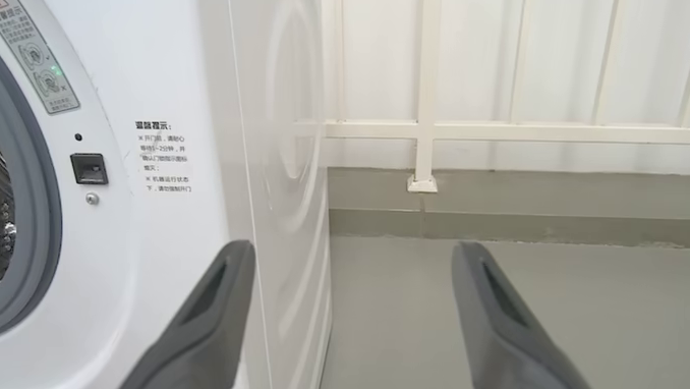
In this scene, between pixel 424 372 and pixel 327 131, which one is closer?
pixel 424 372

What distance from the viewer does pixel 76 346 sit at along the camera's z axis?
0.406 metres

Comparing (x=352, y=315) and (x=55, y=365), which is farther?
(x=352, y=315)

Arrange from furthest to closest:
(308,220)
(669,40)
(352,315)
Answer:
(669,40)
(352,315)
(308,220)

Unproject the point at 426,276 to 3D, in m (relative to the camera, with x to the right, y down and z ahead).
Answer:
(0.170, 0.177, 1.072)

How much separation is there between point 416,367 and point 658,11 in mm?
1020

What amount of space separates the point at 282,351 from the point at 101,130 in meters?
0.276

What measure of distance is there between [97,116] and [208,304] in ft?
0.928

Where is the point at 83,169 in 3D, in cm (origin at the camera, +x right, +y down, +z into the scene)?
(-18.3, -1.7, 34.3)

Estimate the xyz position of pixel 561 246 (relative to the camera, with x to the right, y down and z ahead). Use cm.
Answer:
(49.9, 12.3, 117.3)

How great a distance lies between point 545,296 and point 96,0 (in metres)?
0.949

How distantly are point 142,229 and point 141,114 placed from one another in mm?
80

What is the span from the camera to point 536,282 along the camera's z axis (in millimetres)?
1047

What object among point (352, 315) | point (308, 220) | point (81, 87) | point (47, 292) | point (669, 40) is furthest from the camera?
point (669, 40)

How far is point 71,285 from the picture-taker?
38.6 cm

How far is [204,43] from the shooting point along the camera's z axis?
289 mm

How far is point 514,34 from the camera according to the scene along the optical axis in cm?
125.8

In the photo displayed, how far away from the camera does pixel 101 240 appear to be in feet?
1.196

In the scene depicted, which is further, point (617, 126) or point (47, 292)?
point (617, 126)

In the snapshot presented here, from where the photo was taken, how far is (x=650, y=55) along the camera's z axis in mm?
1230

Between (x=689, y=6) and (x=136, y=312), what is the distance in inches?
53.74

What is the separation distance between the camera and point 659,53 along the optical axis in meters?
1.226

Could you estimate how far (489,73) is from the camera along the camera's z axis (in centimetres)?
130.2
